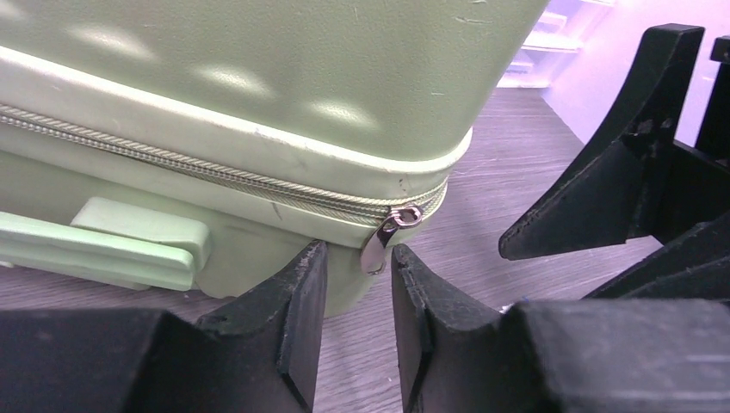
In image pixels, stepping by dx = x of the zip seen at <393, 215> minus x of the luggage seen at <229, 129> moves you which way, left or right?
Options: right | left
right
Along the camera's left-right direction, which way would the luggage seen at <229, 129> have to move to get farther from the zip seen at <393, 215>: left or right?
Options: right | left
left
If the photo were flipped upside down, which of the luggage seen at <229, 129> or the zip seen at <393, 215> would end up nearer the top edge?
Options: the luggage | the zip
the zip
